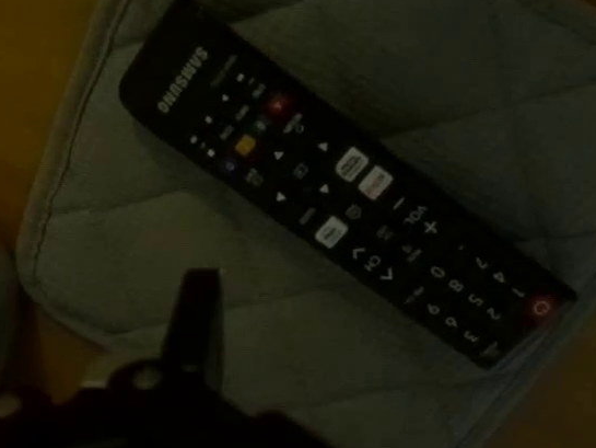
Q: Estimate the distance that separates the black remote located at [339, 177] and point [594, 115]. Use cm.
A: 9.1 cm.
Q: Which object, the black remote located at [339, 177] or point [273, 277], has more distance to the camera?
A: Point [273, 277].
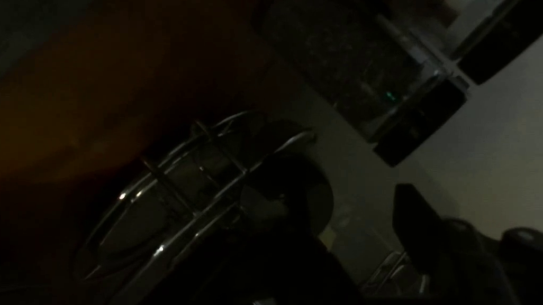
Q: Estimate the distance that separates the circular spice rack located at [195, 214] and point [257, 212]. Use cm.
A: 2.8 cm.
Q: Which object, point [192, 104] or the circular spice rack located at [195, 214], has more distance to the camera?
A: Point [192, 104].
